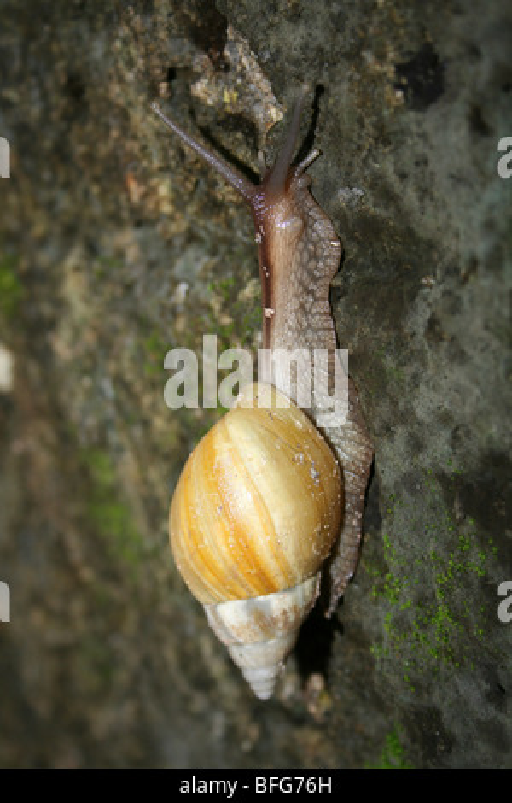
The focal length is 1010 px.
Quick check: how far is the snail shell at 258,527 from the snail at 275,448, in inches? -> 0.6
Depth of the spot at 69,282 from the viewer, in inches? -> 10.0
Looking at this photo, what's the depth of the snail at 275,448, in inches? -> 7.0
